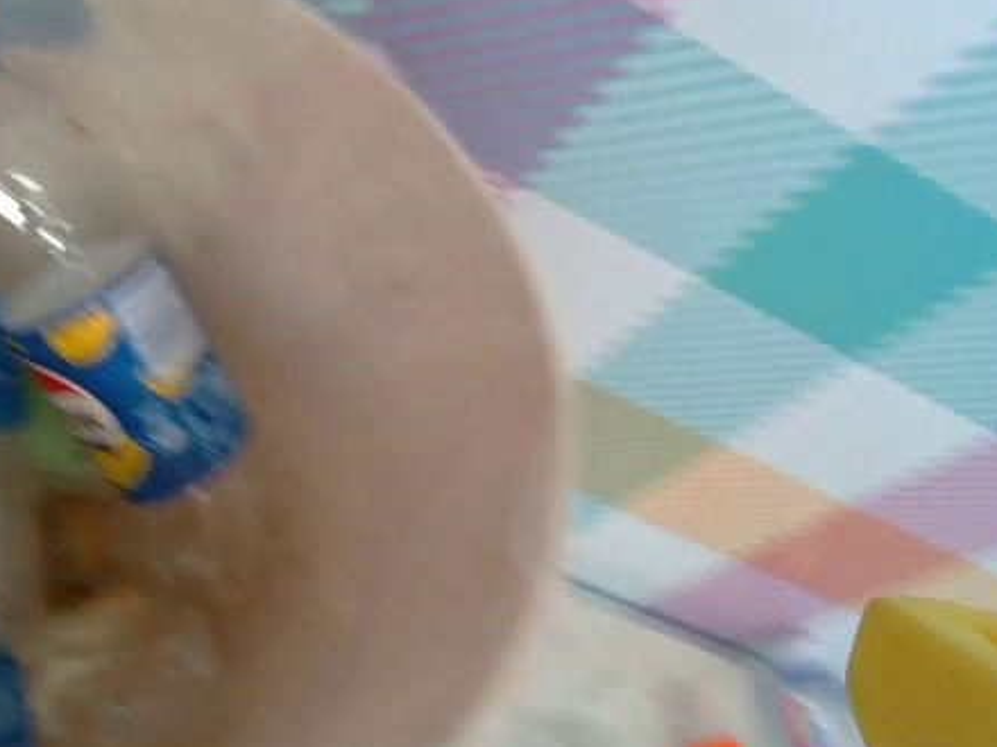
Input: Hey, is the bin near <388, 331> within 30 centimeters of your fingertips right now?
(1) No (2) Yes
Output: (2)
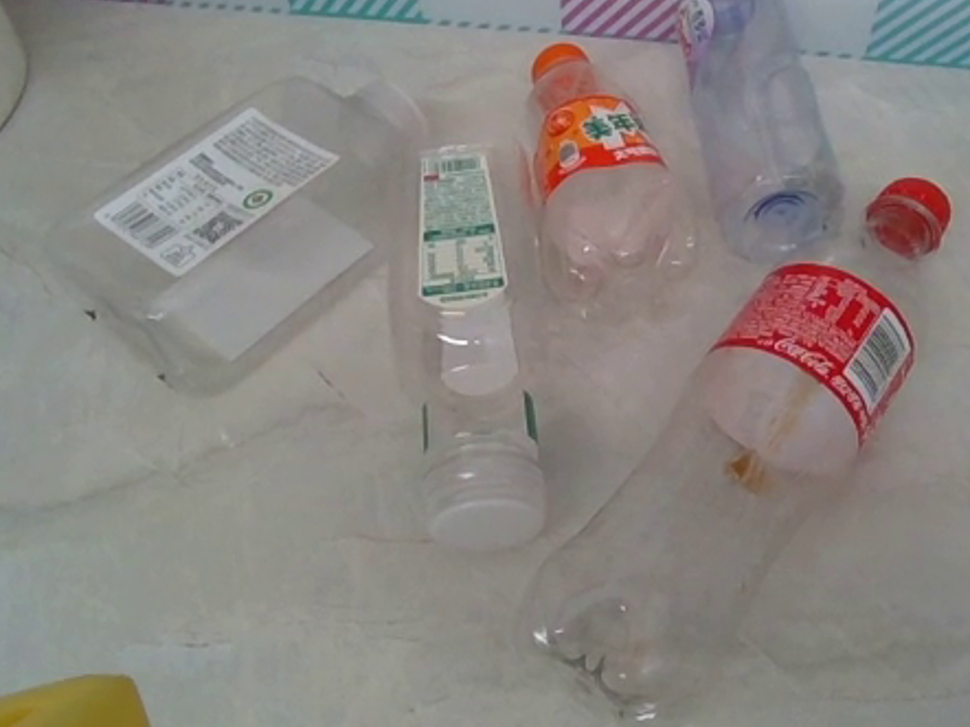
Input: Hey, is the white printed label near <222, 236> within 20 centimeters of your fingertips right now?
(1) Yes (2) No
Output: (2)
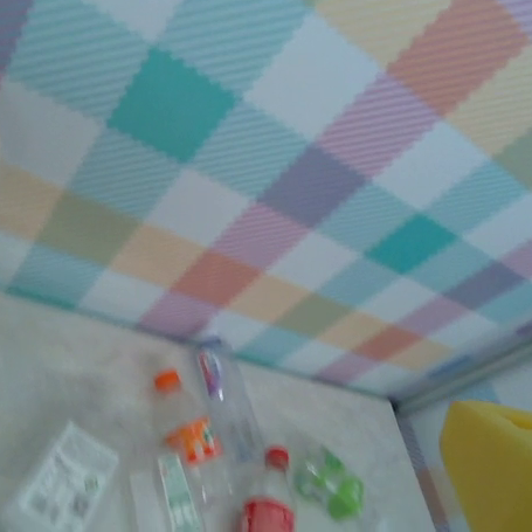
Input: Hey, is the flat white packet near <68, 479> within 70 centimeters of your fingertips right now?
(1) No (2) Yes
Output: (2)
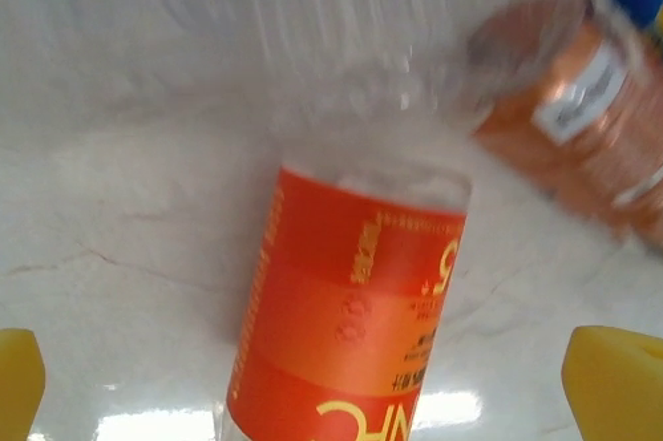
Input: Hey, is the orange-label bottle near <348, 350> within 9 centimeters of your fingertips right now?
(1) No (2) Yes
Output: (2)
